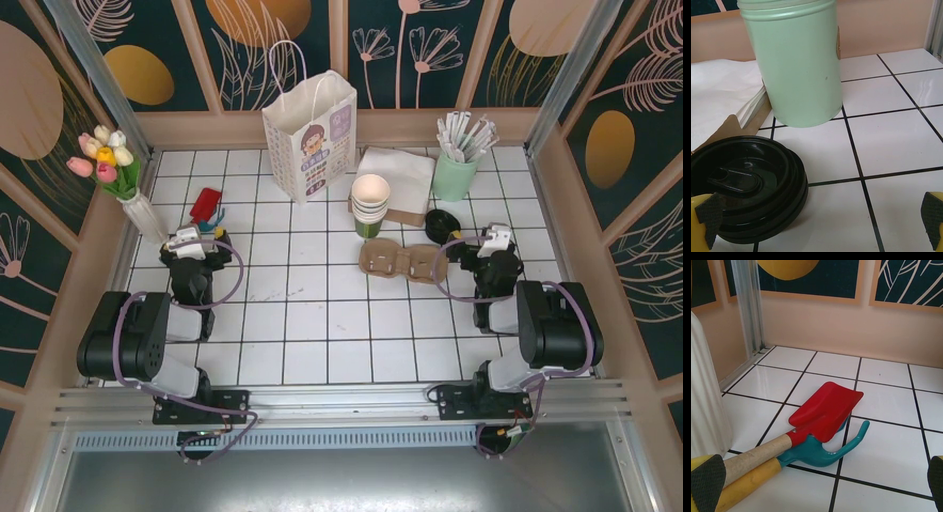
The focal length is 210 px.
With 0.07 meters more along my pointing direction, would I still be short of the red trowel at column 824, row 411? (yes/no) Yes
